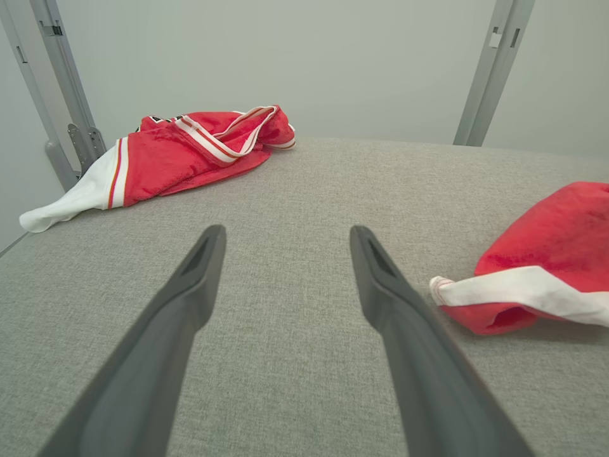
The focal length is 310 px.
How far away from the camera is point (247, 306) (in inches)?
8.27

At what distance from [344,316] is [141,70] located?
70.6cm

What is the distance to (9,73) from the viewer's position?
512 mm

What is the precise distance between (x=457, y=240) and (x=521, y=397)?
0.429ft

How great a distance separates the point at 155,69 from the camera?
2.088 feet

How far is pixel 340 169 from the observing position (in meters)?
0.361

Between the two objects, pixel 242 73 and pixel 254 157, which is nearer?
pixel 254 157

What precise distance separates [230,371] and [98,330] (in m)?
0.093

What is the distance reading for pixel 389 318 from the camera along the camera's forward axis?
0.082 m

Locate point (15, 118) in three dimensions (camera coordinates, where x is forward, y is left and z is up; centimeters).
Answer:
(53.8, 56.5, 21.5)

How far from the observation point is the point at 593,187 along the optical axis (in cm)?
22.1

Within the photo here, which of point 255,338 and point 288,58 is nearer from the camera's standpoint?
point 255,338

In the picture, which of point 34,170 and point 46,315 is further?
point 34,170

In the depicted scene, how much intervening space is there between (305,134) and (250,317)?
0.574 meters

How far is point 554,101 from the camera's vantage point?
0.642 metres

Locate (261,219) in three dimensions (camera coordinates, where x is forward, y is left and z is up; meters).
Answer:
(0.280, 0.039, 0.009)

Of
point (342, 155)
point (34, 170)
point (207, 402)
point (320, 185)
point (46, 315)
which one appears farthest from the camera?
point (34, 170)

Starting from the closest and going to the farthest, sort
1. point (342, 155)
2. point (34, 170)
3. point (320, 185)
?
point (320, 185), point (342, 155), point (34, 170)

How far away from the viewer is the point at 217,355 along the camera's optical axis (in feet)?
0.604

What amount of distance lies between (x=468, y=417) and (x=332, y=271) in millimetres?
179

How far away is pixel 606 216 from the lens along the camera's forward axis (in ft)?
0.694

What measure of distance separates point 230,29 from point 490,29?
1.613ft

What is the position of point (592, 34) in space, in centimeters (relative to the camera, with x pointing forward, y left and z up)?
(56.9, -53.2, 35.7)
